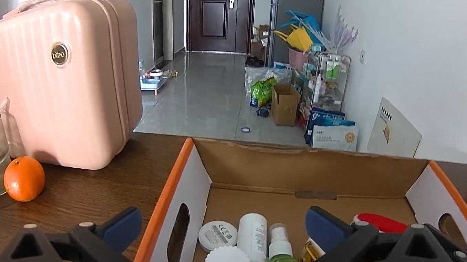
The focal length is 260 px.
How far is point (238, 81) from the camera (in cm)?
311.8
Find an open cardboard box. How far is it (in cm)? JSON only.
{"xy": [312, 167], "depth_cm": 29.9}
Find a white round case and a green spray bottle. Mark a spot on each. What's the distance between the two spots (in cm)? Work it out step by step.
White round case: pixel (217, 234), depth ~ 25.1 cm
Green spray bottle: pixel (281, 260), depth ~ 20.5 cm
Difference across the image ~ 5.7 cm
Depth difference = 25.1 - 20.5 = 4.6 cm
Distance = sqrt(difference across the image**2 + depth difference**2) = sqrt(5.7**2 + 4.6**2) = 7.3 cm
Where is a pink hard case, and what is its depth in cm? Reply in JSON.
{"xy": [52, 78], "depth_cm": 25.1}
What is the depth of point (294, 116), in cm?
205.2
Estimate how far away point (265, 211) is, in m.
0.293
